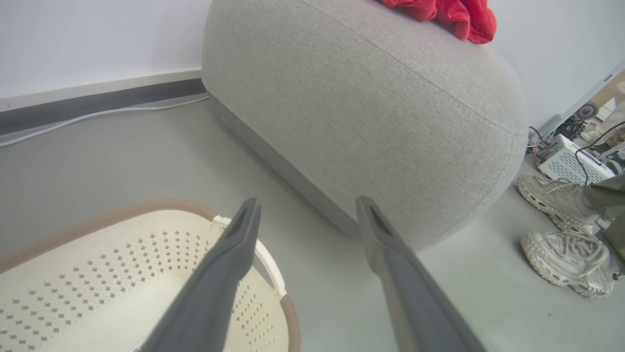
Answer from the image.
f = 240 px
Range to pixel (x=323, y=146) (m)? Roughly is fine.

0.36 m

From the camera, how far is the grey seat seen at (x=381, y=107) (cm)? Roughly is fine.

29 cm

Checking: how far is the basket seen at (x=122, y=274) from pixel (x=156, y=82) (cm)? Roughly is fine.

46 cm

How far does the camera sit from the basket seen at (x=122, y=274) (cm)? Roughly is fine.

28 cm

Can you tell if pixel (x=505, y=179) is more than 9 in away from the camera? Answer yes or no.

yes

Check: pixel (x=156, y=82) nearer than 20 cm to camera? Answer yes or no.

no

